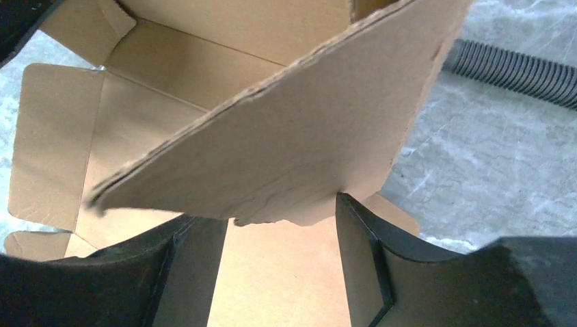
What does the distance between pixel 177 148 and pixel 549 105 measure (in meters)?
0.26

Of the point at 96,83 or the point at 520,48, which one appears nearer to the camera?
the point at 520,48

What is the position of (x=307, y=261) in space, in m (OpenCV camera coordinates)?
(0.017, 0.085, 0.257)

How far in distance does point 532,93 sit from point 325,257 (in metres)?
0.20

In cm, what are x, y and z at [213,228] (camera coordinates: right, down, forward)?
(-3.0, 2.6, 11.9)

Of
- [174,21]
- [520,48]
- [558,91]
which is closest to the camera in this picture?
[558,91]

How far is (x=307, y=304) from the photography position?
258mm

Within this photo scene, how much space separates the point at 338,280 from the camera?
0.822 ft

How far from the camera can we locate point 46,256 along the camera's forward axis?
1.082ft

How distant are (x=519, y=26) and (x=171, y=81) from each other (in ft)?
0.93

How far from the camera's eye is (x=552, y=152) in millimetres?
208

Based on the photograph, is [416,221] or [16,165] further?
[16,165]

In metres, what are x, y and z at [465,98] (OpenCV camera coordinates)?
(0.136, -0.050, 0.223)

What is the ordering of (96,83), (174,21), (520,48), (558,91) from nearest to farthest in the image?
(558,91)
(520,48)
(174,21)
(96,83)

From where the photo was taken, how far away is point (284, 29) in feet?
0.67

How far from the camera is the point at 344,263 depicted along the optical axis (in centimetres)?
12.0

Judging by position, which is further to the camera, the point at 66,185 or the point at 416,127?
the point at 66,185

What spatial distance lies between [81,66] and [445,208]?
387 millimetres

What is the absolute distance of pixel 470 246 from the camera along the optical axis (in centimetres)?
22.4

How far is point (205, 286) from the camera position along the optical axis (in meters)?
0.11

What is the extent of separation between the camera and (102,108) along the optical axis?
0.29 metres

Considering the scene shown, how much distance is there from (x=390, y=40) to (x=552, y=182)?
8.87 inches
